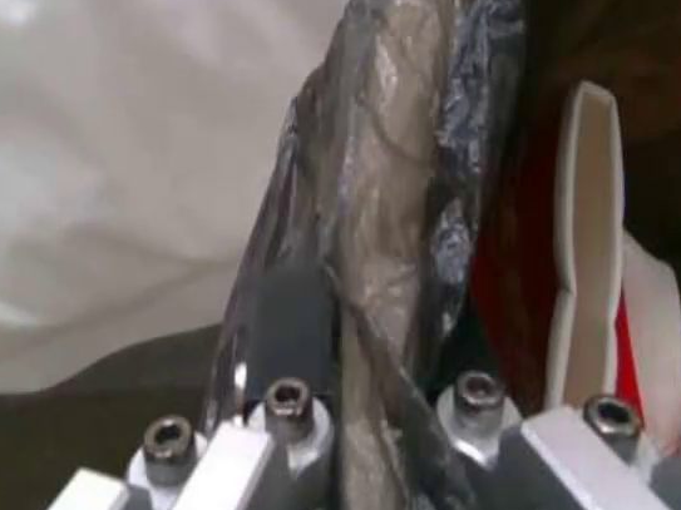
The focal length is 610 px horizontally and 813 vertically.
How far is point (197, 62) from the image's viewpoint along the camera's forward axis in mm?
275

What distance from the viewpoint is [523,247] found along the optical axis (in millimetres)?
209

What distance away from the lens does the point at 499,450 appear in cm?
9.5

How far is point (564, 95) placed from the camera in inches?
7.89

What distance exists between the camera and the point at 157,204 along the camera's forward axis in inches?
12.10

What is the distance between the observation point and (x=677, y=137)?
22.4cm

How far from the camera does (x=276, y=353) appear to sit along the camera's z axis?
0.352ft

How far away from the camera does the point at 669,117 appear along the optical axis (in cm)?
22.0

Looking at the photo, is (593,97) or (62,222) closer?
(593,97)

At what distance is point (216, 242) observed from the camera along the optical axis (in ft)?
1.100

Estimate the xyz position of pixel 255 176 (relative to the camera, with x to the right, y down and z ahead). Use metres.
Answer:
(-0.045, -0.031, 0.316)

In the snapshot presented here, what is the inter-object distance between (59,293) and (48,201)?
0.048 meters

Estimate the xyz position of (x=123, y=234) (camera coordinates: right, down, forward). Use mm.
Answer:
(-113, -8, 310)

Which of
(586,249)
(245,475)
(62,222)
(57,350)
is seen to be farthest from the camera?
(57,350)

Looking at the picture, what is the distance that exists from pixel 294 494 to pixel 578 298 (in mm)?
123

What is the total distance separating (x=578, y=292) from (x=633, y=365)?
57mm

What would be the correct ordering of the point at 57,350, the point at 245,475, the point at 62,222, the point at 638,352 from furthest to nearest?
the point at 57,350
the point at 62,222
the point at 638,352
the point at 245,475

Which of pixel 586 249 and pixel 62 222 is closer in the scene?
pixel 586 249

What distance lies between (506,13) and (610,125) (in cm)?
8.6

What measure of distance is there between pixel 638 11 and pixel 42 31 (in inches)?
8.95

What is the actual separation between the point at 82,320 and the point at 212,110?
12.9cm

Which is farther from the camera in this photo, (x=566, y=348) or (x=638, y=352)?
(x=638, y=352)

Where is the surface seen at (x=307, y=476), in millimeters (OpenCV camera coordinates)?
(-5, 26, 95)
